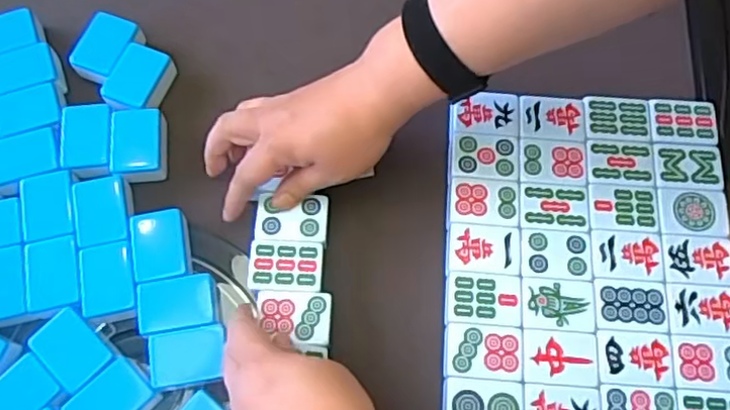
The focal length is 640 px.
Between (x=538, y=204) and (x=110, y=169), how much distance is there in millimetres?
324

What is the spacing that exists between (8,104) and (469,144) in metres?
0.358

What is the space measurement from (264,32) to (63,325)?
285 millimetres

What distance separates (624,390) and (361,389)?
19.2cm

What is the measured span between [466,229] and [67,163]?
0.996 ft

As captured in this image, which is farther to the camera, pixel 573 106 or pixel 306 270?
pixel 573 106

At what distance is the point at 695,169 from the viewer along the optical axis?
49.5 centimetres

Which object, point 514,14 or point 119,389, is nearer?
point 514,14

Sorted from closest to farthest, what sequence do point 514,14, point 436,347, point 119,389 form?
point 514,14
point 119,389
point 436,347

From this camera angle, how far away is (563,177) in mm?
493

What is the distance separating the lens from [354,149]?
1.396 ft

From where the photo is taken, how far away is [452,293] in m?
0.461

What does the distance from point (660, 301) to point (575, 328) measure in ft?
0.217

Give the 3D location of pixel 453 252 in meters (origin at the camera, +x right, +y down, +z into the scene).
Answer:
(0.065, 0.035, 0.472)

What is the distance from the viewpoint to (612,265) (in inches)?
18.52

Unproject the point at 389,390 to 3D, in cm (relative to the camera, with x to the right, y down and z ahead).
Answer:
(1.8, 13.6, 47.2)

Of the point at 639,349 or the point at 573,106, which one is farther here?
the point at 573,106

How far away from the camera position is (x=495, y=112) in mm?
507

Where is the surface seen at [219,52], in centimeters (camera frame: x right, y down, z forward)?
(-12.4, -13.1, 55.1)

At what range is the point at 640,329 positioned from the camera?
45.4 centimetres

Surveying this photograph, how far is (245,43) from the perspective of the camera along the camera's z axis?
55.3 centimetres

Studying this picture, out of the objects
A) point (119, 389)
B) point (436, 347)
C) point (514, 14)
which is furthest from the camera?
point (436, 347)

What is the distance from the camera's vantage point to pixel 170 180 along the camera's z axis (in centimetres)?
50.7
